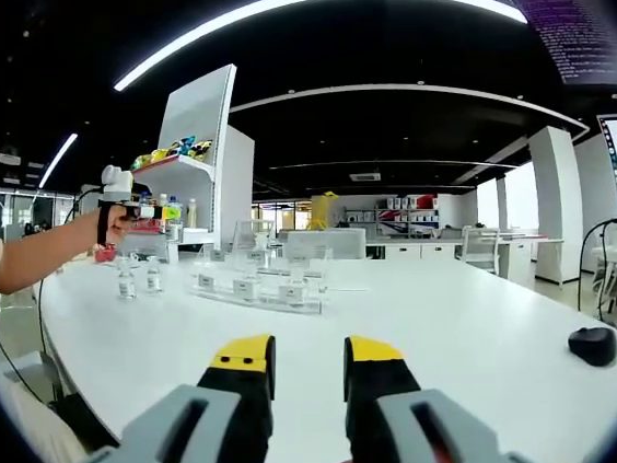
- Is the spot at 469,250 farther from the camera than the spot at 382,352, or is it the other way around?
(1) the spot at 382,352
(2) the spot at 469,250
- 2
- How far does the camera sit from the spot at 484,297?
(1) 20.6 centimeters
(2) 10.1 centimeters
(3) 42.0 centimeters
(4) 86.0 centimeters
- 3
- For this image, is the camera closer to the spot at 121,251 or not, when compared with the spot at 370,169?
(1) No
(2) Yes
- 2
- distance from camera to the spot at 435,298?
(1) 31.0 centimeters
(2) 47.6 centimeters
(3) 20.2 centimeters
(4) 73.2 centimeters
- 2
- How far is the spot at 469,250 located from the spot at 370,169?
(1) 175.4 centimeters
(2) 82.5 centimeters
(3) 372.8 centimeters
(4) 792.6 centimeters
- 3
